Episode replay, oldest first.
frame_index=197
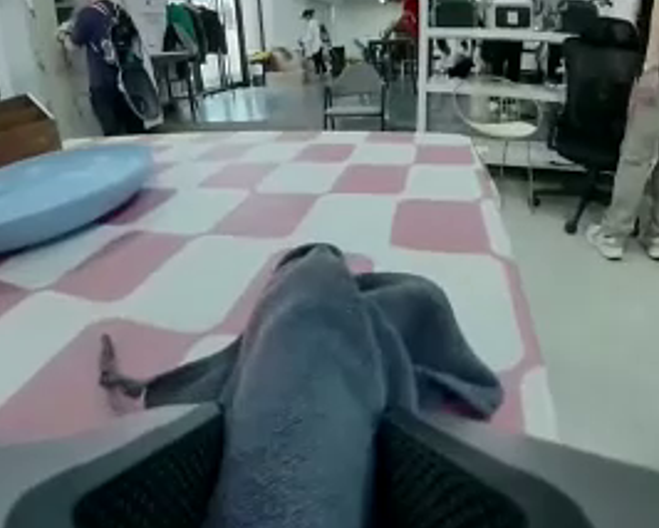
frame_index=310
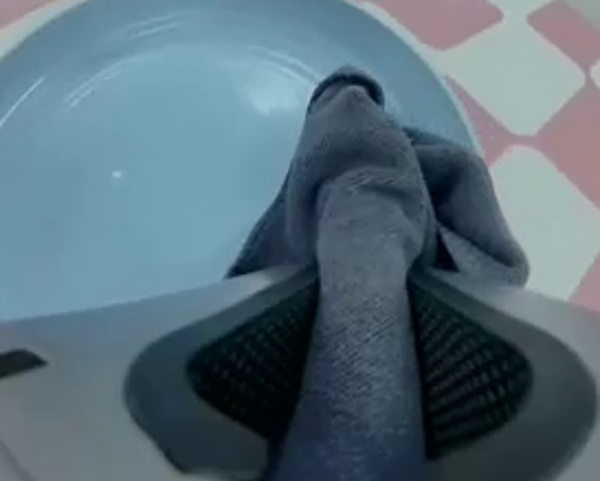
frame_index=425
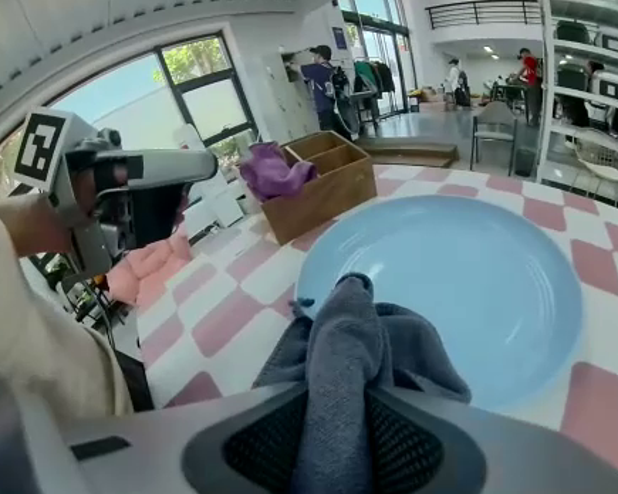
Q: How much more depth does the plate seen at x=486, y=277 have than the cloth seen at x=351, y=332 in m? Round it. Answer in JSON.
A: {"result_m": 0.06}
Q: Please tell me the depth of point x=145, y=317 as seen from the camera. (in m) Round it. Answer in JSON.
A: {"result_m": 0.31}
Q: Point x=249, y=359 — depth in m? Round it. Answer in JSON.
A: {"result_m": 0.19}
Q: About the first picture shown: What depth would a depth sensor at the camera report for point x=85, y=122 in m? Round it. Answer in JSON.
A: {"result_m": 2.81}
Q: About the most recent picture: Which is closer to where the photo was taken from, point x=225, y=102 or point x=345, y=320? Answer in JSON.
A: {"result": "point x=345, y=320"}
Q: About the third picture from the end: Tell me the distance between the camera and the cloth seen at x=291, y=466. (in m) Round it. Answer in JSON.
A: {"result_m": 0.08}
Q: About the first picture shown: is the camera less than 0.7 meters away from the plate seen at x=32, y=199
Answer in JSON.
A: {"result": true}
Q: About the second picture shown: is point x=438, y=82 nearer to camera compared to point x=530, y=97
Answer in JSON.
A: {"result": true}
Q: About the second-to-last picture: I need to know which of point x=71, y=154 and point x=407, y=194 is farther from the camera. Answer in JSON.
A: {"result": "point x=71, y=154"}
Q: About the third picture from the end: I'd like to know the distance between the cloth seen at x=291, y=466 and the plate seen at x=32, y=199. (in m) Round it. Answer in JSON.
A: {"result_m": 0.42}
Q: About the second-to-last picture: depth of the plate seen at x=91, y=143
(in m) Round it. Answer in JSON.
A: {"result_m": 0.16}
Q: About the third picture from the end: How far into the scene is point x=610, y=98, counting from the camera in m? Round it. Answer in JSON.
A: {"result_m": 1.73}
